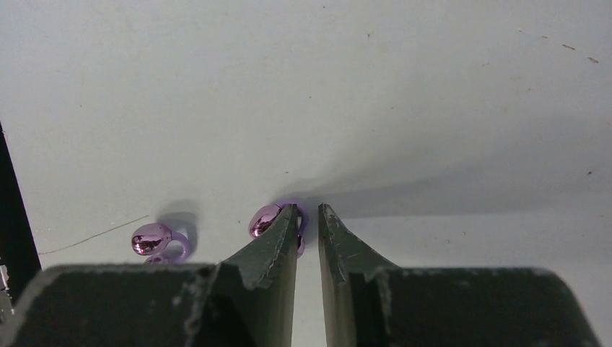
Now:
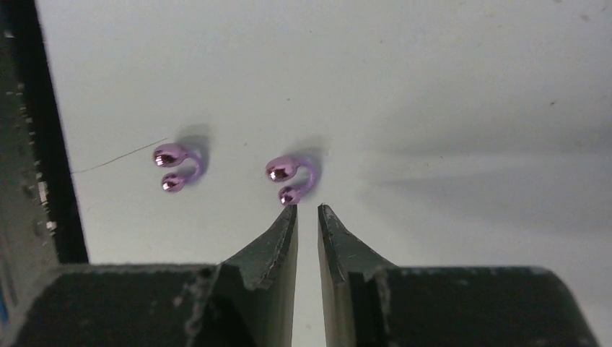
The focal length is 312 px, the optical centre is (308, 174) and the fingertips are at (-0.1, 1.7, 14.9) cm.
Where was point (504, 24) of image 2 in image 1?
[534, 85]
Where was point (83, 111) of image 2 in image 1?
[45, 186]
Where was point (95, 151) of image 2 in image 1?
[63, 230]
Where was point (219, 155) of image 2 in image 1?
[209, 233]
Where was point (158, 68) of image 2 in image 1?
[131, 137]
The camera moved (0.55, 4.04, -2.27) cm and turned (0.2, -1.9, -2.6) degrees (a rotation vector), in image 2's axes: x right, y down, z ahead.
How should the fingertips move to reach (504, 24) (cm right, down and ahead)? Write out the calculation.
In image 1: (534, 85)
Lens distortion: small
Corrected for the turn = (534, 85) rotated by (-0.2, 1.9, 2.6) degrees = (554, 95)
Shift in y = 95 − 24 = 71 px
Pixels from centre = 95 − 174 = -79 px
Depth = (focal length × move down − pixels from centre × move ahead) / shift = (312 × 4.04 − (-79) × (-2.27)) / 71 = (1260.48 − 179.33) / 71 = 1081.15 / 71 = 15.2 cm
Right of the camera ≈ 9.7 cm
Down from the camera ≈ -7.4 cm
From the fingertips = (right, down, depth) − fingertips = (9.7, -7.4, 15.2) − (-0.1, 1.7, 14.9) = (9.8, -9.1, 0.3) cm
Between the fingers? no
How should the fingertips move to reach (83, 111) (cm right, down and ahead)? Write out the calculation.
In image 1: (45, 186)
Lens distortion: small
Corrected for the turn = (45, 186) rotated by (-0.2, 1.9, 2.6) degrees = (62, 175)
Shift in y = 175 − 111 = 64 px
Pixels from centre = 175 − 174 = 1 px
Depth = (focal length × move down − pixels from centre × move ahead) / shift = (312 × 4.04 − 1 × (-2.27)) / 64 = (1260.48 − (-2.27)) / 64 = 1262.75 / 64 = 19.7 cm
Right of the camera ≈ -14.4 cm
Down from the camera ≈ -4.0 cm
From the fingertips = (right, down, depth) − fingertips = (-14.4, -4.0, 19.7) − (-0.1, 1.7, 14.9) = (-14.3, -5.7, 4.8) cm
Between the fingers? no
